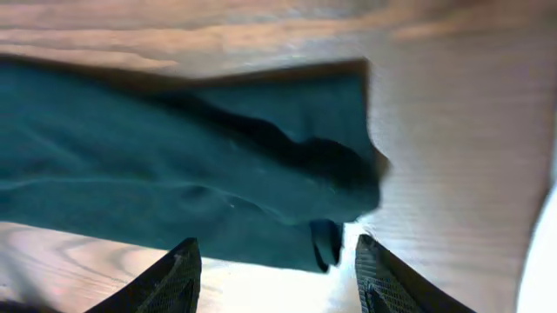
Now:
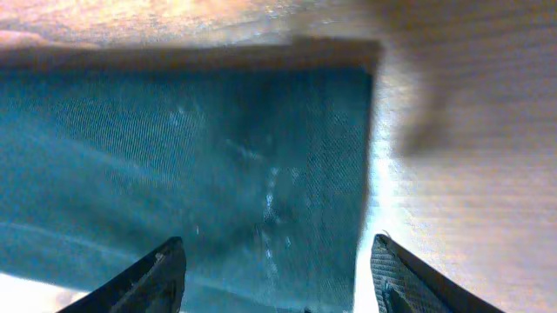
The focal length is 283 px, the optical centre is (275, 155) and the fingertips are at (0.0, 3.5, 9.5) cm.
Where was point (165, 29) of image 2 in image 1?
[224, 54]
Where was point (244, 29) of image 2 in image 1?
[274, 56]
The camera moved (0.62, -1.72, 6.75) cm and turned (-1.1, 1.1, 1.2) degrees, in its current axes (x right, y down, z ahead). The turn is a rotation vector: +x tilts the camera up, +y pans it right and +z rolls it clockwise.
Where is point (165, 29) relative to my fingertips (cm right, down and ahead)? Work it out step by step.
Same point in image 1: (224, 54)
Lens distortion: small
Without the rotation = (224, 54) rotated by (1.1, -1.1, -1.2) degrees = (216, 49)
Shift in x = 216 - 165 = 51 px
Pixels from centre = 216 - 275 = -59 px
Depth = (focal length × move right - pixels from centre × move ahead) / shift = (283 × 0.62 - (-59) × 6.75) / 51 = (175.46 - (-398.25)) / 51 = 573.71 / 51 = 11.2 cm
Right of the camera = (x - centre x) × depth / focal length = (165 - 275) × 11.2 / 283 = -4.4 cm
Down from the camera = (y - centre y) × depth / focal length = (29 - 155) × 11.2 / 283 = -5.0 cm
From the fingertips = (right, down, depth) - fingertips = (-4.4, -5.0, 11.2) - (0.0, 3.5, 9.5) = (-4.4, -8.5, 1.7) cm
If I closed now, would that point be between the fingertips? no
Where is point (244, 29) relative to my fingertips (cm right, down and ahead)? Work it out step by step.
Same point in image 1: (274, 56)
Lens distortion: small
Without the rotation = (274, 56) rotated by (1.1, -1.1, -1.2) degrees = (266, 50)
Shift in x = 266 - 244 = 22 px
Pixels from centre = 266 - 275 = -9 px
Depth = (focal length × move right - pixels from centre × move ahead) / shift = (283 × 0.62 - (-9) × 6.75) / 22 = (175.46 - (-60.75)) / 22 = 236.21 / 22 = 10.7 cm
Right of the camera = (x - centre x) × depth / focal length = (244 - 275) × 10.7 / 283 = -1.2 cm
Down from the camera = (y - centre y) × depth / focal length = (29 - 155) × 10.7 / 283 = -4.8 cm
From the fingertips = (right, down, depth) - fingertips = (-1.2, -4.8, 10.7) - (0.0, 3.5, 9.5) = (-1.2, -8.3, 1.2) cm
If I closed now, would that point be between the fingertips? no
